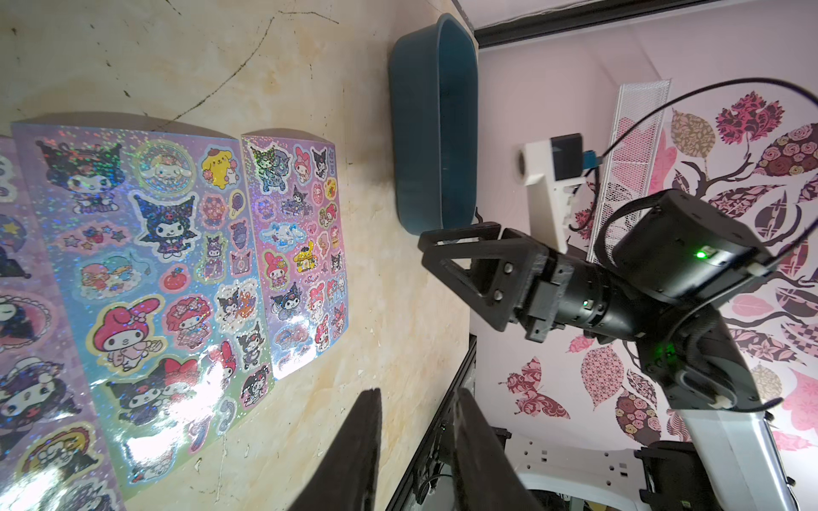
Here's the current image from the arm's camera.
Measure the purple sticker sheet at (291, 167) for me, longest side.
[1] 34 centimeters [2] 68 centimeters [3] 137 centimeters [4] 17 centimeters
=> [4] 17 centimeters
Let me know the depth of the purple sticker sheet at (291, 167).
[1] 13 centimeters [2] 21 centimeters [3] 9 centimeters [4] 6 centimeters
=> [2] 21 centimeters
